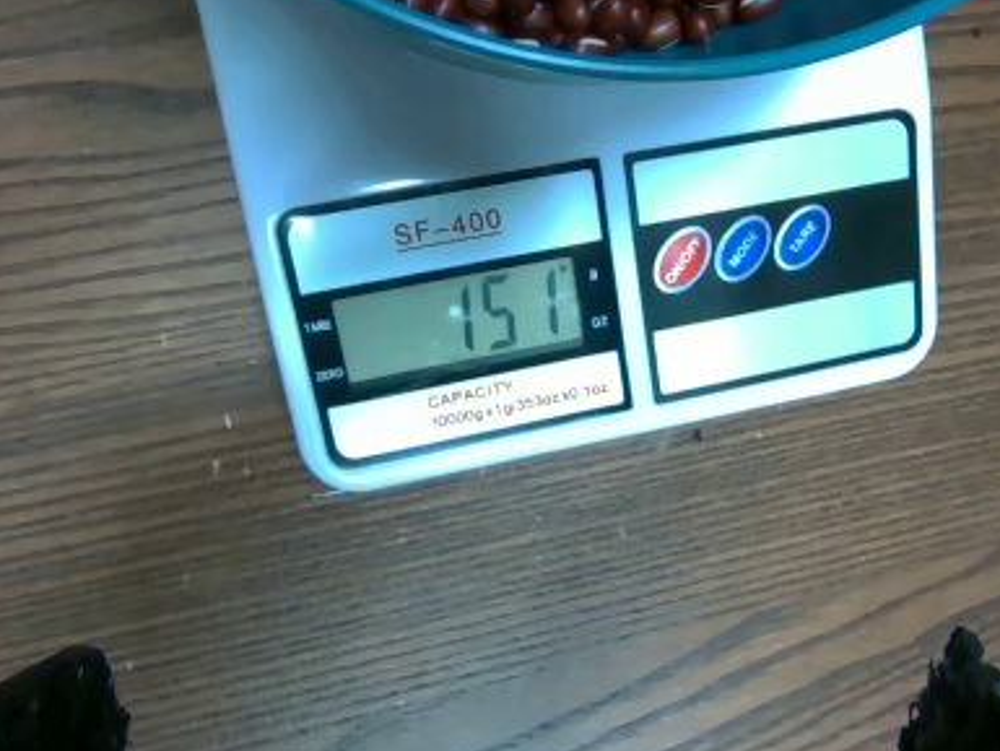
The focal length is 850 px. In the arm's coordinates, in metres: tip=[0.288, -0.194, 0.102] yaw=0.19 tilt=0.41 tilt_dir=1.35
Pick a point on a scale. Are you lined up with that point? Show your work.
Scale: pixel (580, 263)
Where the gripper would land: (455, 499)
Gap right in the picture ~ 0.026 m
Gap up in the picture ~ 0.055 m
Picture right, in the arm's axes = (cos(yaw), sin(yaw)) = (cos(0.19), sin(0.19)) = (0.982, 0.189)
Picture up, in the arm's axes = (-sin(yaw), cos(yaw)) = (-0.189, 0.982)
Move = gap right * picture right + gap up * picture up = 0.026 * (0.982, 0.189) + 0.055 * (-0.189, 0.982) = (0.015, 0.059) m
Goal = tip + move = (0.288, -0.194) + (0.015, 0.059) = (0.303, -0.135) m
Length of the move = sqrt(0.015**2 + 0.059**2) = 0.061 m
Lined up (within 0.02 m)? 0.061 >= 0.02, so no
